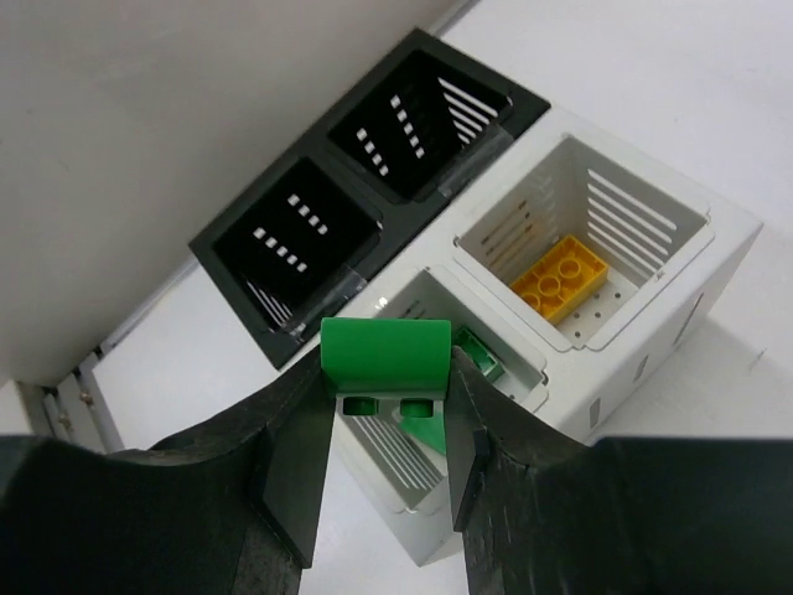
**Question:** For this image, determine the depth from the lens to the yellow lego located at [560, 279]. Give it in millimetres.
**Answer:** around 292 mm

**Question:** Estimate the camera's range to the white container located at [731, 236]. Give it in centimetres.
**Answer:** around 18.7 cm

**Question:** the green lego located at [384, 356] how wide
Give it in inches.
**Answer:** around 0.8 in

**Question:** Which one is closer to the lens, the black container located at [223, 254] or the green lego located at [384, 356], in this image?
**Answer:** the green lego

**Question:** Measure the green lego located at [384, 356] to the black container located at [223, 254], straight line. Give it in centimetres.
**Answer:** around 19.1 cm

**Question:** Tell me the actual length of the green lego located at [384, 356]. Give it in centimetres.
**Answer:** around 3.4 cm

